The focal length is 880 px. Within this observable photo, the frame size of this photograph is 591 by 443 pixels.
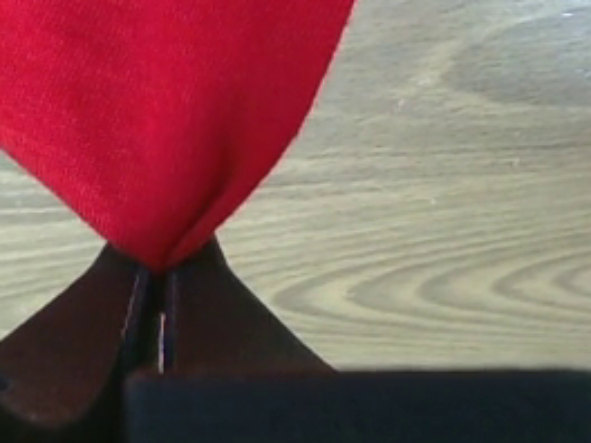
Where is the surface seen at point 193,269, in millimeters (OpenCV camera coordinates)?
(-13, 6, 110)

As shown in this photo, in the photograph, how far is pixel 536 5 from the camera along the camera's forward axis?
7.66 inches

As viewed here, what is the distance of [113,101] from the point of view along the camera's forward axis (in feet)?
0.489

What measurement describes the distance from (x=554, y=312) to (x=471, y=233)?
0.036 meters

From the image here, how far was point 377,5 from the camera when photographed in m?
0.197

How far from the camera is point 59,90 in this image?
152 mm

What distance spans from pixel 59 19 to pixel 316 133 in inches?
3.24

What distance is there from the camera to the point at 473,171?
22.5cm

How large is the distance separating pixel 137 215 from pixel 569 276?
149mm

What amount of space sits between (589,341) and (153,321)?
191mm

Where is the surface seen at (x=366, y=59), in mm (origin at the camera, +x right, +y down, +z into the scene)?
(16, -38, 207)

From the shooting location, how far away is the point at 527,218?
23.4 centimetres

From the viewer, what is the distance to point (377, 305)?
0.259m

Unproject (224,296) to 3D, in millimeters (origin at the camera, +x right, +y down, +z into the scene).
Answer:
(-8, 8, 101)

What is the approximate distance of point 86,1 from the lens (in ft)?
0.520

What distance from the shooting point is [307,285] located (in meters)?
0.256

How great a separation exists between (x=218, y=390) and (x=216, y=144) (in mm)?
108

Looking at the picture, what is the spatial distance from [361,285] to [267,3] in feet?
0.377
